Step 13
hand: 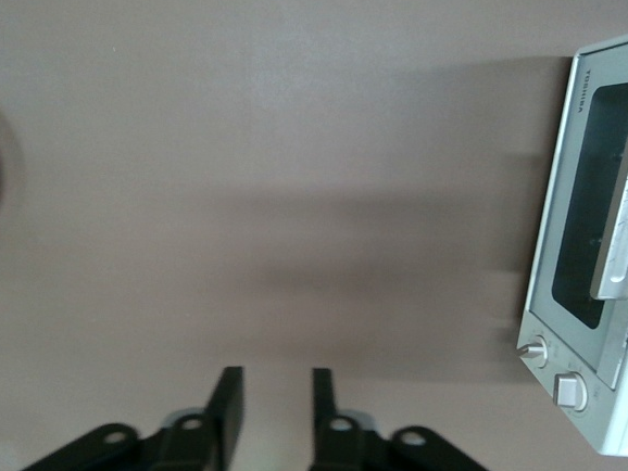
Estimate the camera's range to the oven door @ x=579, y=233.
Around 43.1 centimeters.

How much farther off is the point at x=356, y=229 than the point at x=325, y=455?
Around 43.4 centimeters.

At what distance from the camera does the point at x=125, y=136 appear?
Around 50.6 centimeters.

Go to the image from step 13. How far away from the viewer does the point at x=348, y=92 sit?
Around 48.8 centimeters.

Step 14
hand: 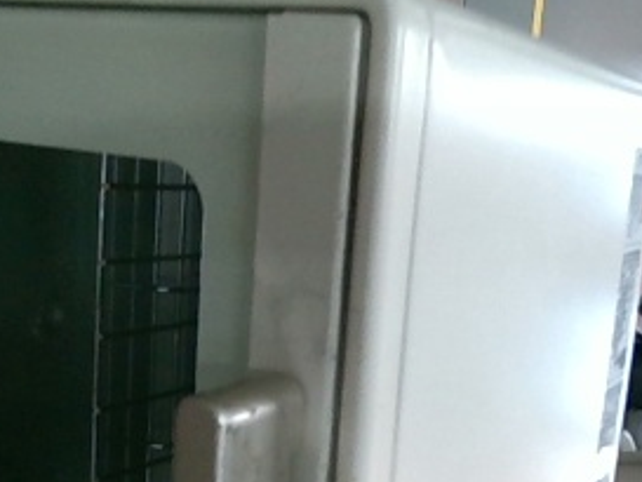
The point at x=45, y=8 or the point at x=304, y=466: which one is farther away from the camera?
The point at x=45, y=8.

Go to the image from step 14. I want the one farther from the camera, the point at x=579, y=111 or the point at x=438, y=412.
The point at x=579, y=111.

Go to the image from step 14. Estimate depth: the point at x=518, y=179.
Around 23.1 centimeters.

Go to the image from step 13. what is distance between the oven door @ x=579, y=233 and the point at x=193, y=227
Around 44.0 centimeters.

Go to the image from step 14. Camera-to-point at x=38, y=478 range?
Around 33.2 centimeters.

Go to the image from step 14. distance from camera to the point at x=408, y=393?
Around 19.9 centimeters.

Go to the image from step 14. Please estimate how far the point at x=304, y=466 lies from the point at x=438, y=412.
Around 3.8 centimeters.

